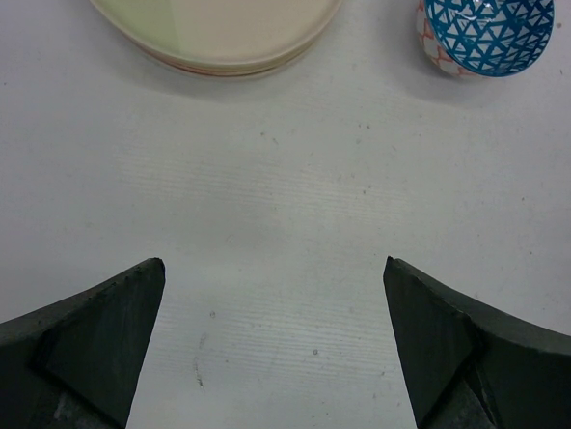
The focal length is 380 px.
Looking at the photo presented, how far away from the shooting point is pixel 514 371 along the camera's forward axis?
0.066 meters

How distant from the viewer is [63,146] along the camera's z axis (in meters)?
0.292

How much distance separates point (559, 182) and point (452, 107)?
135mm

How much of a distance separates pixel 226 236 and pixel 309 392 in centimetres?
15.0

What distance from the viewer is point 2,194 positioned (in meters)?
0.283

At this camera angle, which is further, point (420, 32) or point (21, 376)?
point (420, 32)

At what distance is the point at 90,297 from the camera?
103 millimetres

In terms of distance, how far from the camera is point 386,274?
0.469 feet

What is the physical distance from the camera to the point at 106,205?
0.295m

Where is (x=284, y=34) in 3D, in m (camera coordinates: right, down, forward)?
(-0.001, -0.133, 0.279)

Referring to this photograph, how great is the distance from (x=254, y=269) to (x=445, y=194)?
188 millimetres

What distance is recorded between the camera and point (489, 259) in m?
0.349

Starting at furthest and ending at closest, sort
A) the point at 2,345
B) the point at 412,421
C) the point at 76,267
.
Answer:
the point at 412,421 > the point at 76,267 > the point at 2,345

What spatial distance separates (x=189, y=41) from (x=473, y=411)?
0.271 metres

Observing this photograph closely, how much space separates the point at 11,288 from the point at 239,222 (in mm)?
178

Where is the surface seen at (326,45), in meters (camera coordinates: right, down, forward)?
(0.036, -0.148, 0.332)

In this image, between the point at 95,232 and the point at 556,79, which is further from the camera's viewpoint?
the point at 556,79

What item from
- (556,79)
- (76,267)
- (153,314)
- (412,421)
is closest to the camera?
(153,314)

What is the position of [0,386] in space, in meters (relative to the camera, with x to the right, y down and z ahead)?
(-0.050, 0.030, 0.066)

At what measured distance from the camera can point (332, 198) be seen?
32.6cm

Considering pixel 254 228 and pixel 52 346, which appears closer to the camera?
pixel 52 346

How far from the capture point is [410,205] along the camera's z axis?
0.338m

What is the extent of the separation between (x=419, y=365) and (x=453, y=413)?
2.1 cm
